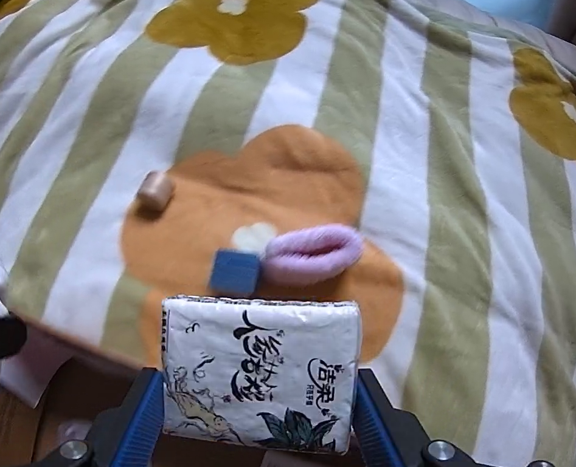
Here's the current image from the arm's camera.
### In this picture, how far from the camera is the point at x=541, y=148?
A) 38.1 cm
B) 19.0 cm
A

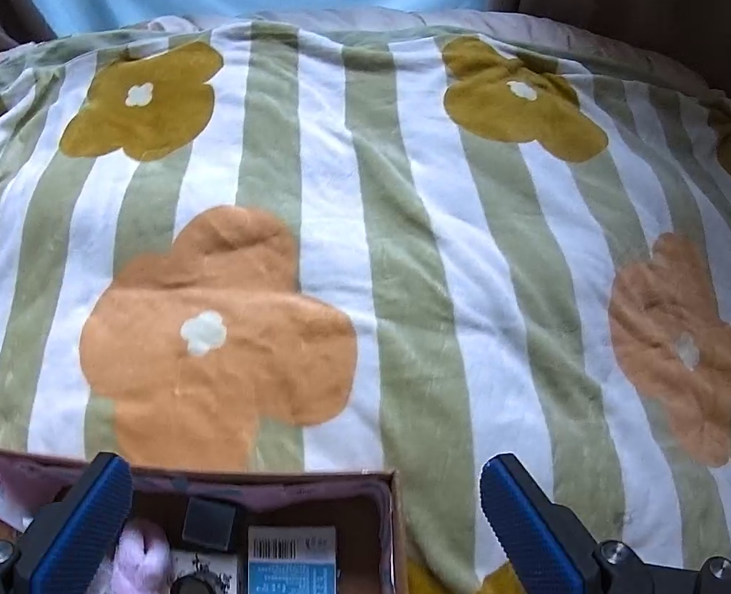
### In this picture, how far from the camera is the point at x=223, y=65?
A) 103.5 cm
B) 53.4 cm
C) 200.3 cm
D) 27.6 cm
B

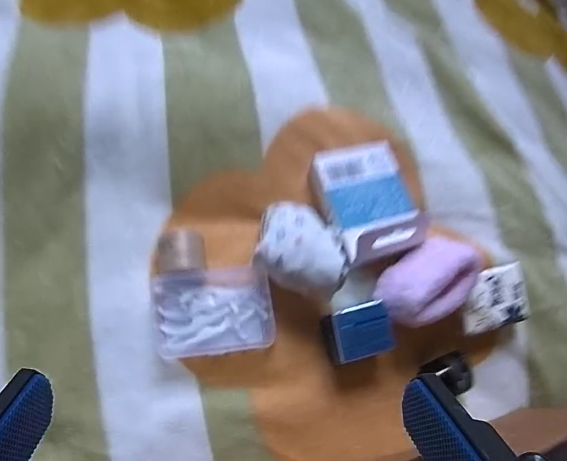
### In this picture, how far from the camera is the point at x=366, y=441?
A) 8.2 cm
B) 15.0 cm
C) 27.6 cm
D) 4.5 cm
C

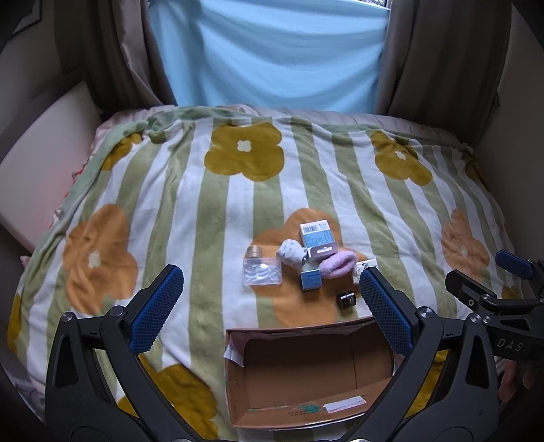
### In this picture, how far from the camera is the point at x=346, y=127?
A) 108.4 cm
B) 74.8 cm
B

